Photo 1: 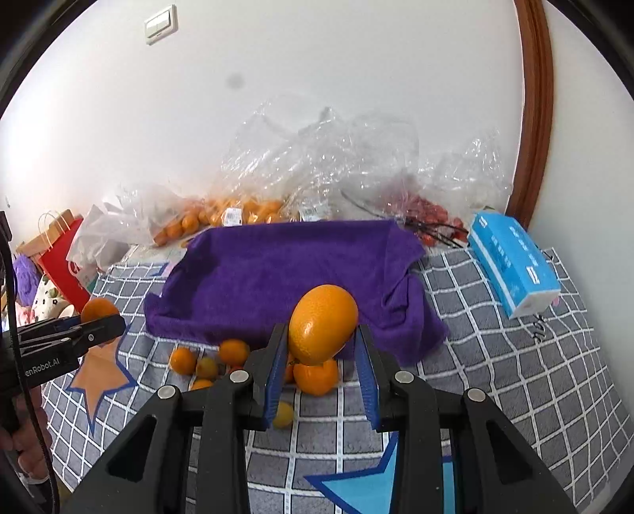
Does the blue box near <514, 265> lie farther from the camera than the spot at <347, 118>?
no

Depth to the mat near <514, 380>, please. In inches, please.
7 in

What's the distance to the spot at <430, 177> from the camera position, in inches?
16 in

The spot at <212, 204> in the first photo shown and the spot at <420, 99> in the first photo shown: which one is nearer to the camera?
the spot at <420, 99> in the first photo shown

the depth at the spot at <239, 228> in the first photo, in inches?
16 in

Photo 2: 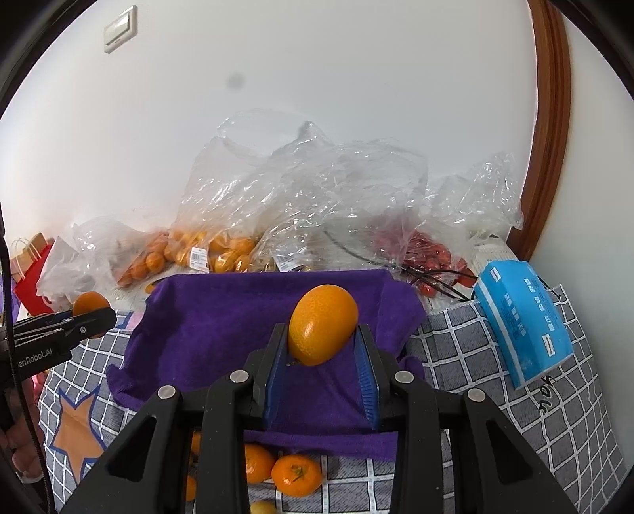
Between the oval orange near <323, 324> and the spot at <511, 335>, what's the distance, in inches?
10 in

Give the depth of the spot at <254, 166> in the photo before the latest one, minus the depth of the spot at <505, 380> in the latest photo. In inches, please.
9 in

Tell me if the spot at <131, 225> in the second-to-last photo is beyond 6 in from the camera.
yes

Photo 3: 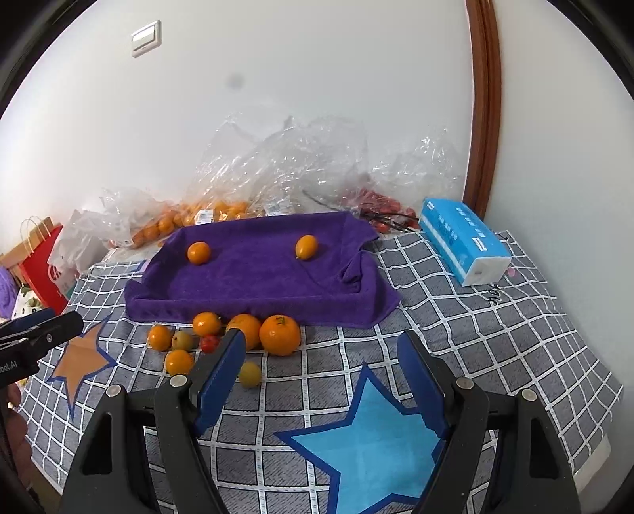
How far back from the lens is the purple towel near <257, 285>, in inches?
13 in

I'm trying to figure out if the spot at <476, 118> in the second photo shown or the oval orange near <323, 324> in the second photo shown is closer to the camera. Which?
the oval orange near <323, 324> in the second photo shown

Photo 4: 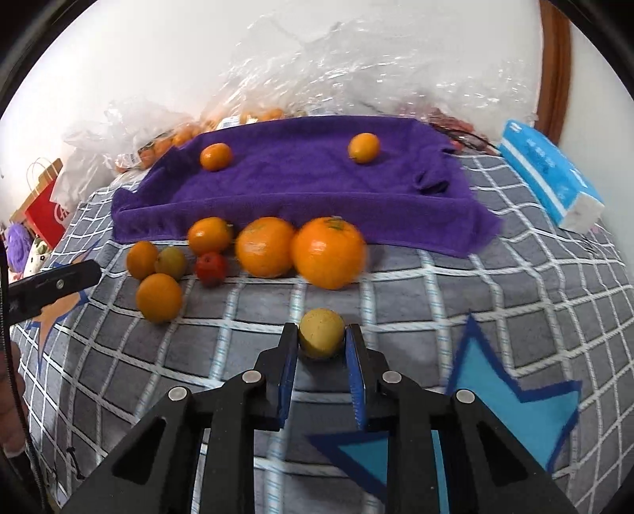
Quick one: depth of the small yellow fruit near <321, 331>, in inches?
4 in

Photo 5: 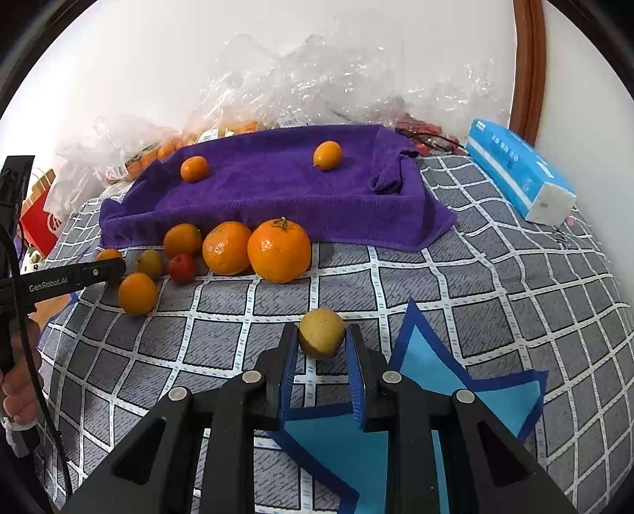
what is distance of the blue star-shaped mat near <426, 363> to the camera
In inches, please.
5 in

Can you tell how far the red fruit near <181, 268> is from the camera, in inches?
7 in

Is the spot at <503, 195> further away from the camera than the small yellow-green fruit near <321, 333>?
yes

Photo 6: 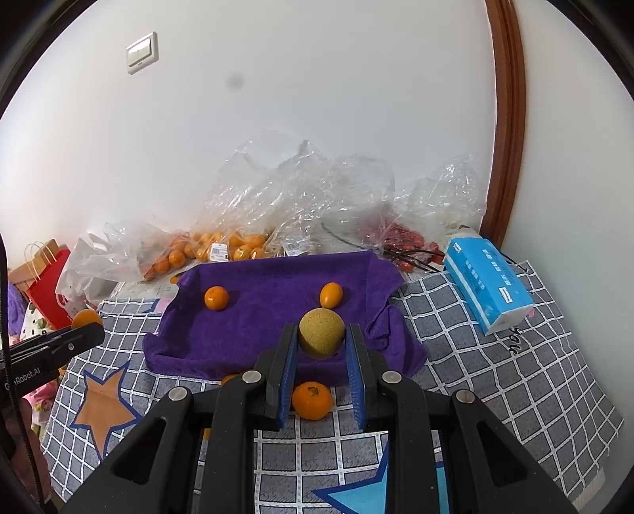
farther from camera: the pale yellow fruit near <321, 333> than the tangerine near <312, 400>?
no

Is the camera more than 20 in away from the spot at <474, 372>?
no

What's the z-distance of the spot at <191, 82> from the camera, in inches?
13 in

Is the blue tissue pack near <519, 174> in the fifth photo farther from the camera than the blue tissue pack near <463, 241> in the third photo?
no

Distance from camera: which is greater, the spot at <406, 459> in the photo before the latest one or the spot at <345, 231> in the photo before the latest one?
the spot at <345, 231> in the photo before the latest one

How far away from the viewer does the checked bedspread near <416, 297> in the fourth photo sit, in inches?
6 in

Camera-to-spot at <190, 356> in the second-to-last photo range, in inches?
5 in

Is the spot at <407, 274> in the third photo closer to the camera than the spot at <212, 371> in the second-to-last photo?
no

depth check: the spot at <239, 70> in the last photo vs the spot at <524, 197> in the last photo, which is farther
the spot at <524, 197> in the last photo

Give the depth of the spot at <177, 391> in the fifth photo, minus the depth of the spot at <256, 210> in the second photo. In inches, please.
-12 in

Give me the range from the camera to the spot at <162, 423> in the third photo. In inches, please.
2 in

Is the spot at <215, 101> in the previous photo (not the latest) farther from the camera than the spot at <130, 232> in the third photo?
no

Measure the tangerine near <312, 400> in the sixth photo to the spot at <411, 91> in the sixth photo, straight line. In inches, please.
21 in

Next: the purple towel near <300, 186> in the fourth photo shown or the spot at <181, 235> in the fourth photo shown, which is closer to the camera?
the spot at <181, 235> in the fourth photo shown

